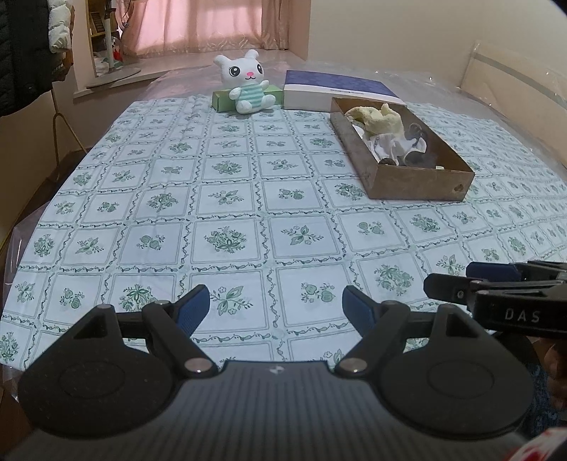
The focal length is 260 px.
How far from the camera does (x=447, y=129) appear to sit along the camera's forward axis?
66.9 centimetres

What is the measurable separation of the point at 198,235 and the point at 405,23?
1739mm

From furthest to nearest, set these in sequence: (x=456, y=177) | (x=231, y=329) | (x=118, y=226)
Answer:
1. (x=456, y=177)
2. (x=118, y=226)
3. (x=231, y=329)

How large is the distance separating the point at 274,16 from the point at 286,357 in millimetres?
2199

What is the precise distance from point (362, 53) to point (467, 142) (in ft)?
3.374

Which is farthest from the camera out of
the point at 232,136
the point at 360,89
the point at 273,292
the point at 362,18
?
the point at 362,18

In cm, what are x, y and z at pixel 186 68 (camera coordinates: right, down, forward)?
(-47.4, -82.6, 116.4)

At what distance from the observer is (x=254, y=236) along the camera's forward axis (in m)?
0.337

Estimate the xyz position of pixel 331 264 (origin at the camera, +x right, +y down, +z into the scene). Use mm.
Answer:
(66, 48, 313)

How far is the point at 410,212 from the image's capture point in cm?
38.5

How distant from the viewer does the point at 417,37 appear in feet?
3.902

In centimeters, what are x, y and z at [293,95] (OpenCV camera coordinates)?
(4.5, -34.7, 65.2)

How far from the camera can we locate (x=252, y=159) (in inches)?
18.78

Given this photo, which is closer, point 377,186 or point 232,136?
point 377,186

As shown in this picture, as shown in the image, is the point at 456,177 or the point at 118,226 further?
the point at 456,177

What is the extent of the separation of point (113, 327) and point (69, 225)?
379 millimetres

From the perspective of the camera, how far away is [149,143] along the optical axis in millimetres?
517

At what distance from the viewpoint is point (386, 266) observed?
31.1 cm

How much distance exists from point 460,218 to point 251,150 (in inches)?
16.11

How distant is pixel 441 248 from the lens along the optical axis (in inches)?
12.97

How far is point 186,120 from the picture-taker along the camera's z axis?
609mm

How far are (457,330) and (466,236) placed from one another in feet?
1.199
